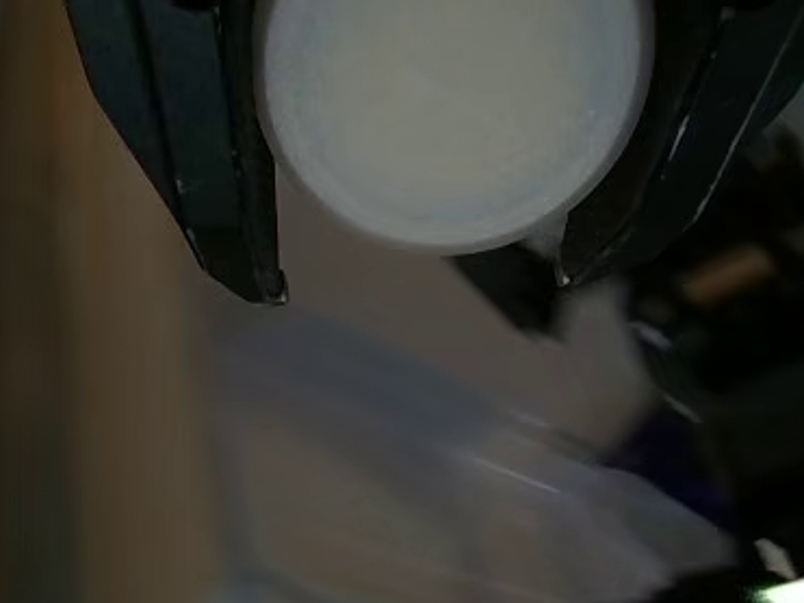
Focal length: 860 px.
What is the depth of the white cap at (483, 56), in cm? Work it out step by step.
Real size ≈ 3.6 cm
Edges: (258, 8), (646, 91)
Size in pixels = √((646 - 258)² + (91 - 8)²) = 397 px
Distance from the camera = focal length × real size / size in pixels = 860 × 3.6 / 397 = 7.8 cm
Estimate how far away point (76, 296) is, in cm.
28.3
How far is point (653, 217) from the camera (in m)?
0.092
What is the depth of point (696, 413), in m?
0.201
